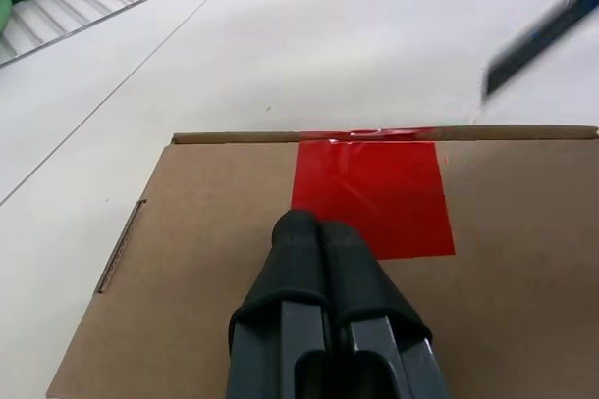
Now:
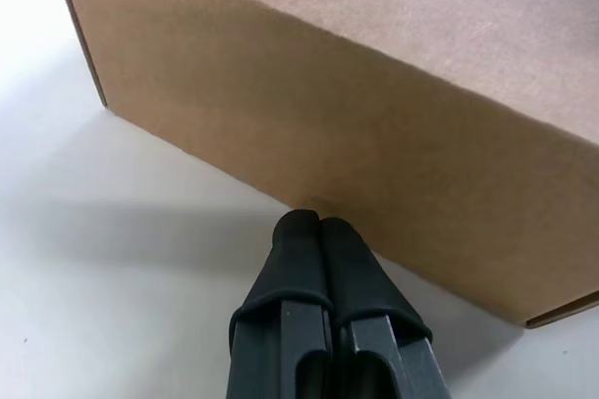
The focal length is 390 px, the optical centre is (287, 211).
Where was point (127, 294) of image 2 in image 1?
out of view
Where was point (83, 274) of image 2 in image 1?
out of view
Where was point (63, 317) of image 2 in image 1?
out of view
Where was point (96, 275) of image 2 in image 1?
out of view
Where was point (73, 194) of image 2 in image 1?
out of view
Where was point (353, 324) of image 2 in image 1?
on the gripper
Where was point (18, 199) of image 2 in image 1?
out of view
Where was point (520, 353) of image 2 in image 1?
out of view
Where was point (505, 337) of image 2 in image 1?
out of view
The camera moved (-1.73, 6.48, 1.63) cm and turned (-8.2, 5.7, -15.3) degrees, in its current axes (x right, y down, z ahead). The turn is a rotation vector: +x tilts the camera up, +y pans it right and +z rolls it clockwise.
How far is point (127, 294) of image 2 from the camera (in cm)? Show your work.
Match in image 1: out of view, so can't triangulate
Estimated depth ≈ 10.2 cm
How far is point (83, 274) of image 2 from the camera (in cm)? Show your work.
Match in image 1: out of view, so can't triangulate
Estimated depth ≈ 10.4 cm
